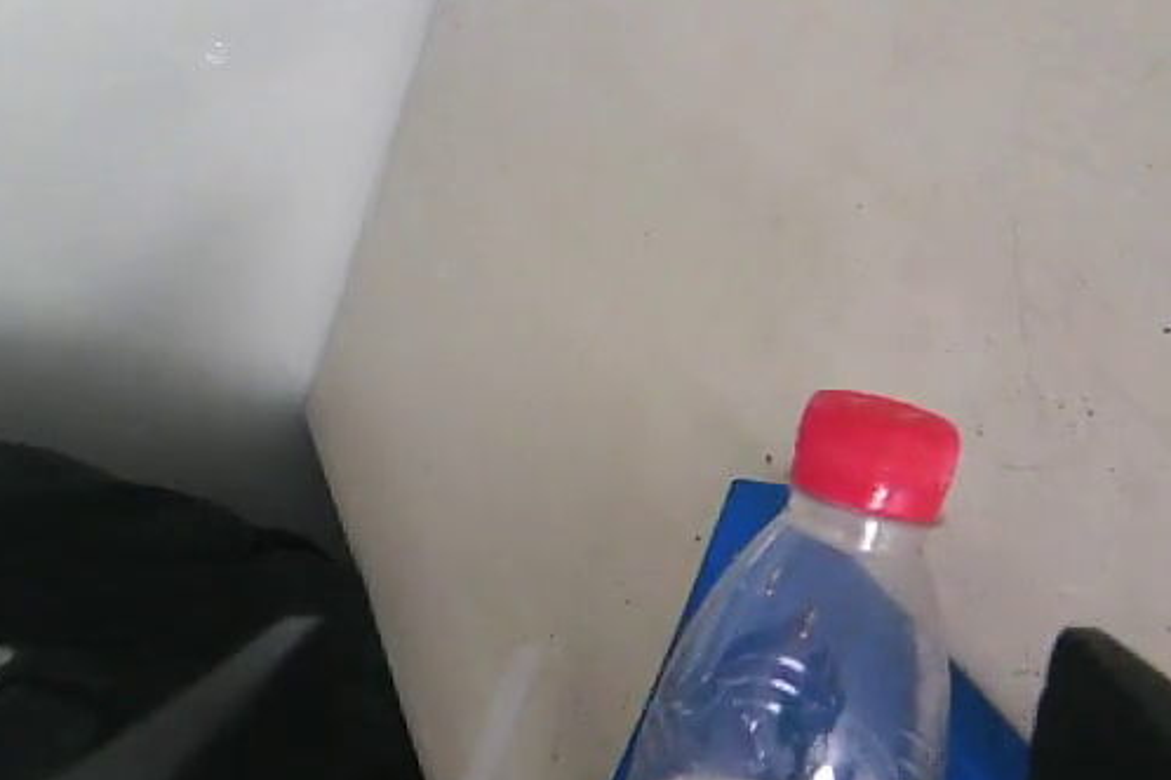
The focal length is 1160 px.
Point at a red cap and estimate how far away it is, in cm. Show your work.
Position in the image: (875, 456)
Edge pixels: (797, 435), (954, 475)
Span in pixels = sqrt((954 - 797)^2 + (475 - 435)^2) = 162 px
Real span ≈ 3.2 cm
Depth = focal length * real span / span in pixels = 1160 * 3.2 / 162 = 22.9 cm
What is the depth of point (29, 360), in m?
0.733
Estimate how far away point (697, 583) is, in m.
0.355
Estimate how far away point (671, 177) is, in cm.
44.8
